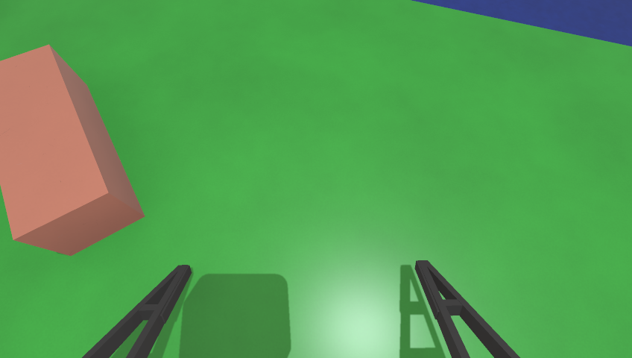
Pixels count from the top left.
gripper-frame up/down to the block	4.4 centimeters up.
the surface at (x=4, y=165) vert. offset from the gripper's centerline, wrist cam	4.2 centimeters up.
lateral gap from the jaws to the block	10.7 centimeters to the left.
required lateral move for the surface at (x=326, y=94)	Right.
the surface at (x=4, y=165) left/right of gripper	Left.
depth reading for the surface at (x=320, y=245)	14.3 centimeters.
